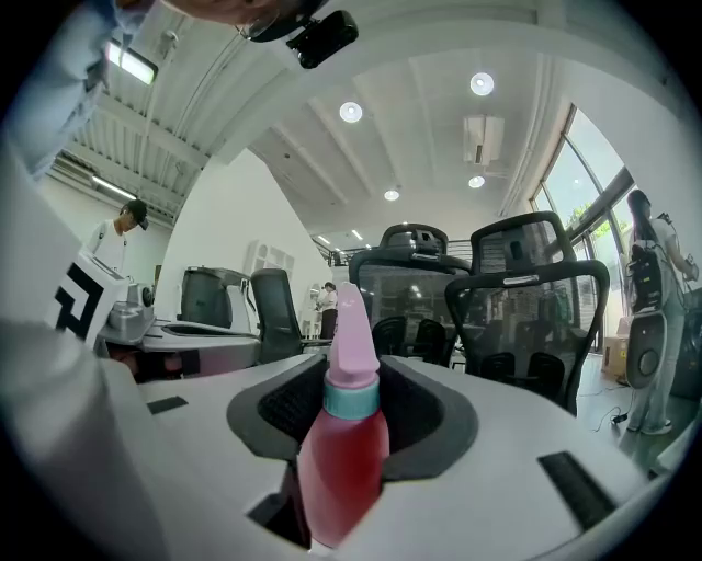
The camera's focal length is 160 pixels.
distance camera the spot at pixel (407, 325)
Roughly is fine. Write numbers in words.
Sixty centimetres.
distance camera the spot at pixel (427, 292)
Roughly is fine. Write numbers in words.
Fifty-nine centimetres.
How far does the spot at pixel (375, 167) lie from the point of view of this shot? Roughly is fine. Write numbers in words.
Four hundred eighty-five centimetres.
How far into the scene is the spot at pixel (333, 130), counting from the camera? Roughly is fine. Write numbers in words.
Three hundred eighty centimetres.
How much farther into the scene does the spot at pixel (420, 164) lie than the spot at pixel (382, 298)? Roughly is fine. Write numbers in words.
Three hundred sixty-one centimetres.
Tell me how far into the scene the spot at pixel (242, 325) sits, measured from the camera. Roughly is fine. Write numbers in words.
One hundred three centimetres.
